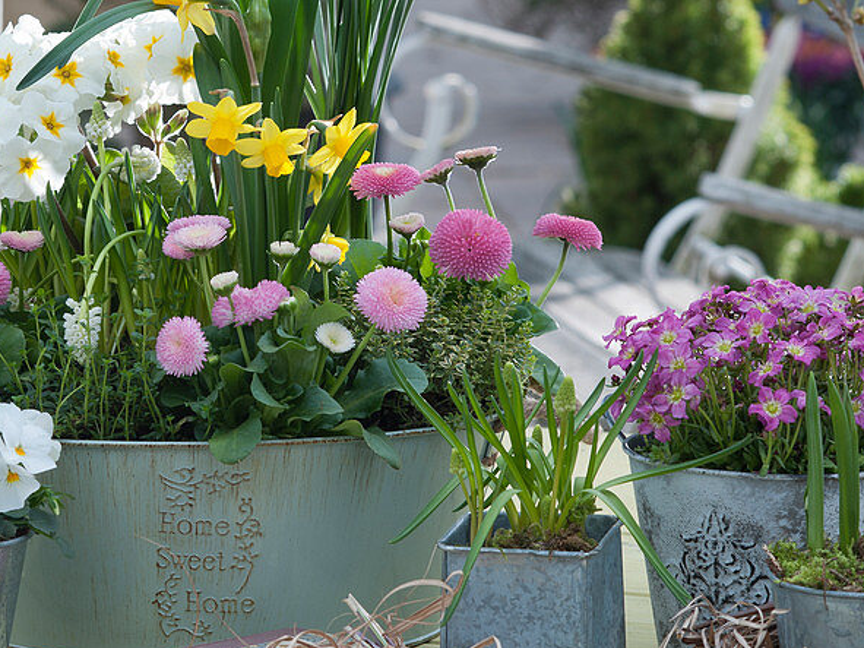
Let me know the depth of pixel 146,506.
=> 4.8 ft.
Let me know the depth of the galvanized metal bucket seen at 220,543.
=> 4.8 ft.
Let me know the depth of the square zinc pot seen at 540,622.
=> 4.6 ft.
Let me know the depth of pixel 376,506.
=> 4.9 ft.
